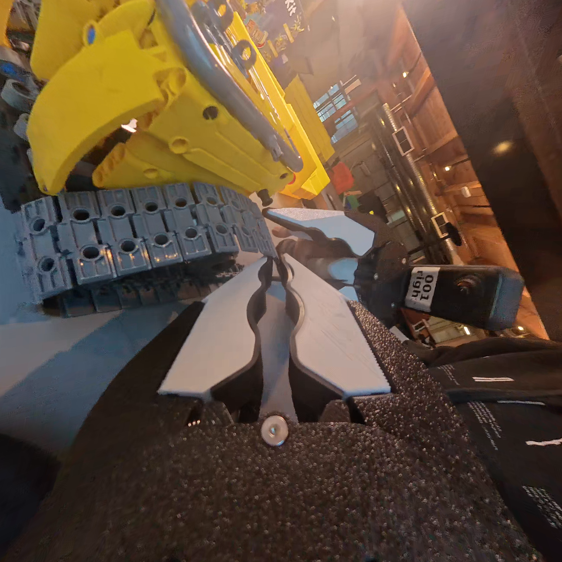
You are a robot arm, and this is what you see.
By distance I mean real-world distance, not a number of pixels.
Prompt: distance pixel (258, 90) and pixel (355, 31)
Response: 213.2in

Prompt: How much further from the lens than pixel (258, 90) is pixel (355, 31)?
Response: 142.5in

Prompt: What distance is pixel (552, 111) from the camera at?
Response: 104.0in

